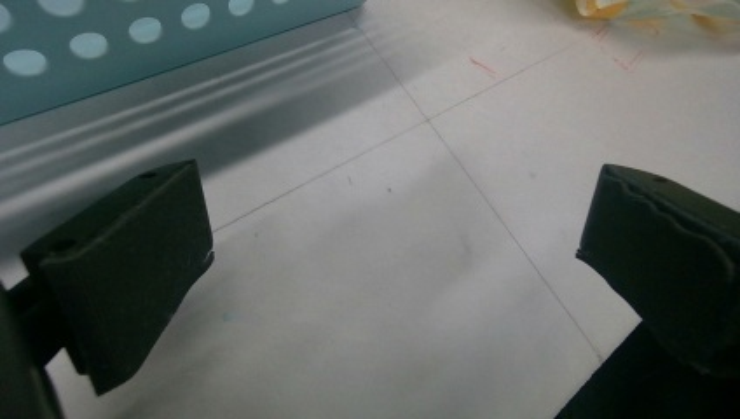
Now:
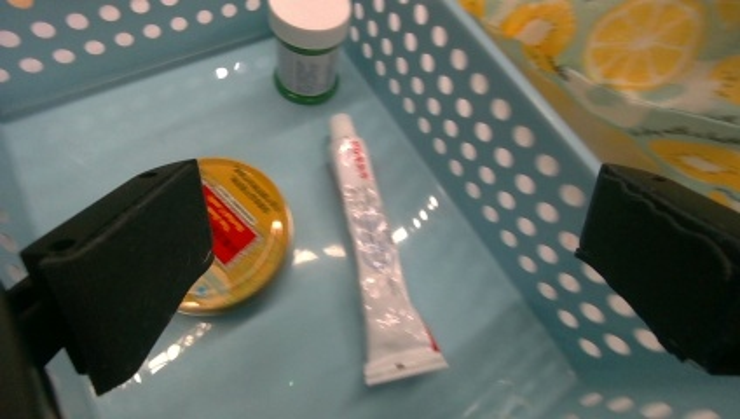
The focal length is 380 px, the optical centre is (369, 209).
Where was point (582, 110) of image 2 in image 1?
out of view
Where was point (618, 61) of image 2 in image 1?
out of view
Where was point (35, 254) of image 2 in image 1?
on the gripper
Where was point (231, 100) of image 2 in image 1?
out of view
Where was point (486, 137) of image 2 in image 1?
out of view
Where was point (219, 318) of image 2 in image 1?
out of view
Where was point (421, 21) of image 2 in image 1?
out of view
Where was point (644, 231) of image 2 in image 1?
on the gripper
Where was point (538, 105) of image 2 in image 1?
out of view
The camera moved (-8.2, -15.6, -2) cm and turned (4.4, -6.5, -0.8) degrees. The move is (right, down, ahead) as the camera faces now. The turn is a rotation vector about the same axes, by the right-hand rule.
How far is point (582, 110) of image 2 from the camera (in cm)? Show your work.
Same point in image 1: out of view, so can't triangulate
Depth ≈ 21.1 cm
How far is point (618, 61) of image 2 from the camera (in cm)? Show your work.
Same point in image 1: out of view, so can't triangulate
Depth ≈ 19.6 cm
